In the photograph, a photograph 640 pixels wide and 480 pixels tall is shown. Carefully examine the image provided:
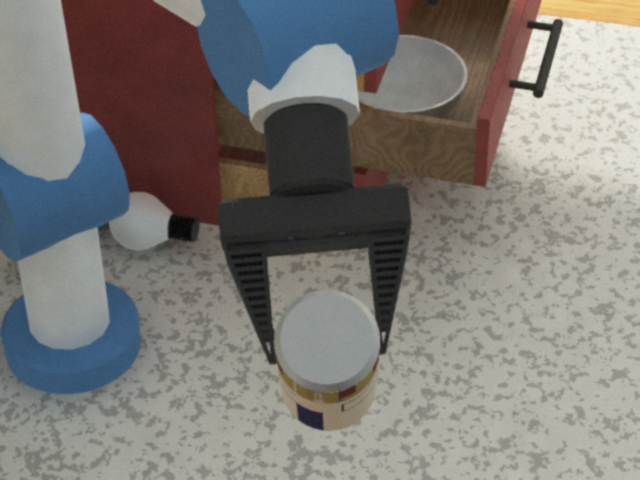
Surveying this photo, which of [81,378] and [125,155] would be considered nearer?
[81,378]

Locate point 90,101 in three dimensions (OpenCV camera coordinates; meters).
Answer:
(-0.225, -0.136, 1.695)

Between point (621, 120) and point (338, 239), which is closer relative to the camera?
point (338, 239)

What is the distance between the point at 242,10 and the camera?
3.760 ft

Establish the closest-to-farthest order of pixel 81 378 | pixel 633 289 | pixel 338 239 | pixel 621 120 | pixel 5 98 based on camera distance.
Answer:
pixel 338 239
pixel 5 98
pixel 81 378
pixel 633 289
pixel 621 120

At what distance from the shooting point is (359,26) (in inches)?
46.33

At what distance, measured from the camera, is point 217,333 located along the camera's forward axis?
1.65 m

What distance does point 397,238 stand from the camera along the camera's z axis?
1142 millimetres

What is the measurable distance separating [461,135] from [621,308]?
0.23 meters

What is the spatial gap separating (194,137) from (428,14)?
12.81 inches

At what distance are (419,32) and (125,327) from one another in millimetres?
475

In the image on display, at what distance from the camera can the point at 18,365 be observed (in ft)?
5.20

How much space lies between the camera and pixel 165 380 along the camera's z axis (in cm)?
160.3

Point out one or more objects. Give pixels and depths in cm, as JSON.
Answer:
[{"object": "bulb", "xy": [151, 224], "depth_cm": 170.0}]

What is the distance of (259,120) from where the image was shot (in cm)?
118.2

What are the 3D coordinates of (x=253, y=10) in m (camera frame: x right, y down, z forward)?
(-0.044, -0.152, 1.146)

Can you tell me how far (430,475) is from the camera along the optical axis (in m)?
1.51

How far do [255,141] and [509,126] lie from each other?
329mm
